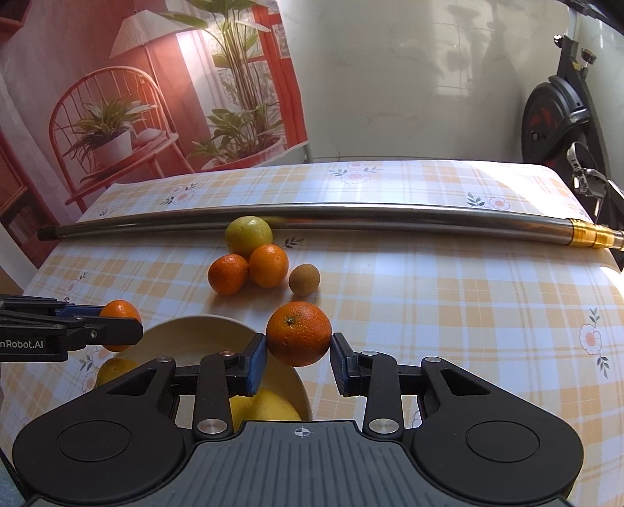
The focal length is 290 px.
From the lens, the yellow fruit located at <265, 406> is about 142 millimetres away.
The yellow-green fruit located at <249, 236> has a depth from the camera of 267 millimetres.
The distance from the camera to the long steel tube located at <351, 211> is 272 millimetres.
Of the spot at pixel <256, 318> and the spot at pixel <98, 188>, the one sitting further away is the spot at pixel <98, 188>.
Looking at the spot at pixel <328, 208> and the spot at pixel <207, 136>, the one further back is the spot at pixel <207, 136>.
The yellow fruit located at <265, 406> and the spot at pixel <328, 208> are 196 millimetres apart.
